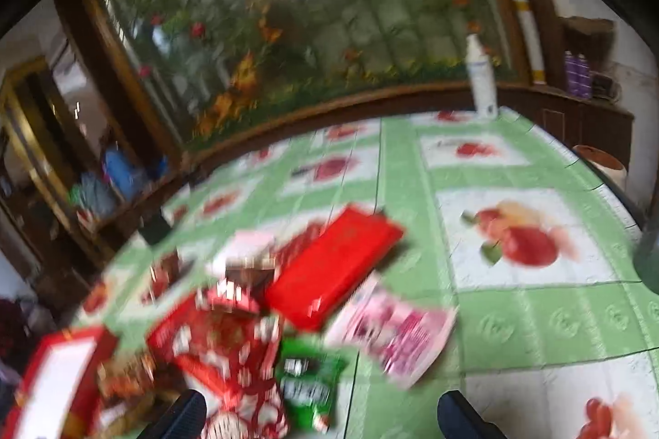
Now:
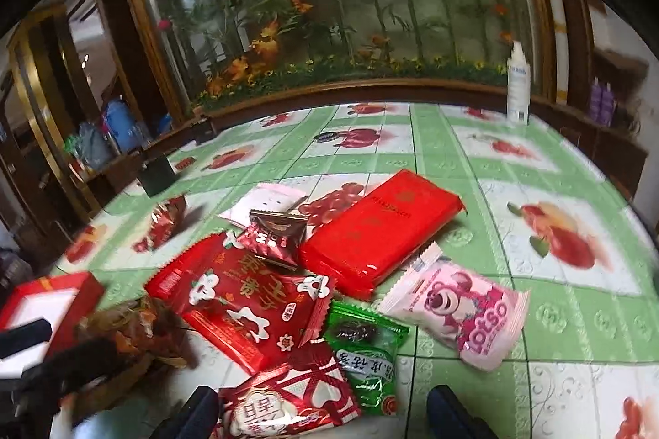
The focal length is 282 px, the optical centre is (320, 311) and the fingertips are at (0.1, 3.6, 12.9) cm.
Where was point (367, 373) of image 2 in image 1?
[302, 398]
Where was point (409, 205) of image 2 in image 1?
[351, 242]
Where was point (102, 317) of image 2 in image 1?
[116, 367]
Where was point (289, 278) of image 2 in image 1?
[247, 325]
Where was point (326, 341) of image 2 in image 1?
[274, 373]
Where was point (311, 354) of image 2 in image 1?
[259, 387]
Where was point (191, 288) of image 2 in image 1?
[173, 342]
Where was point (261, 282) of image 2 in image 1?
[223, 333]
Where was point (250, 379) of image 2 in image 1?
[220, 408]
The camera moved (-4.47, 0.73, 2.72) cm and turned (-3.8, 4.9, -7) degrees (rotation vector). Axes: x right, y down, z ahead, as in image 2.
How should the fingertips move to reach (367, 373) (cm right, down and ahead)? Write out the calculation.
Same point in image 1: (302, 398)
Lens distortion: small
With the camera's turn undone = (302, 398) rotated by (3.8, -4.9, 7) degrees = (269, 374)
Shift in x = 269 − 367 = -98 px
Pixels from centre = 269 − 320 = -51 px
Depth = (focal length × move right − pixels from centre × move ahead) / shift = (282 × (-4.47) − (-51) × 2.72) / (-98) = (-1260.54 − (-138.72)) / (-98) = -1121.82 / (-98) = 11.4 cm
Right of the camera = (x − centre x) × depth / focal length = (367 − 320) × 11.4 / 282 = 1.9 cm
Down from the camera = (y − centre y) × depth / focal length = (373 − 311) × 11.4 / 282 = 2.5 cm
Offset = (right, down, depth) − fingertips = (1.9, 2.5, 11.4) − (0.1, 3.6, 12.9) = (1.8, -1.1, -1.5) cm
Between the fingers? maybe
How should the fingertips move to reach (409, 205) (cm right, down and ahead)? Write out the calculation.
Same point in image 1: (351, 242)
Lens distortion: too large to triangulate
Depth by eye ≈ 16.2 cm
Right of the camera ≈ 5.6 cm
Down from the camera ≈ -6.6 cm
Offset = (right, down, depth) − fingertips = (5.6, -6.6, 16.2) − (0.1, 3.6, 12.9) = (5.5, -10.2, 3.3) cm
Between the fingers? no
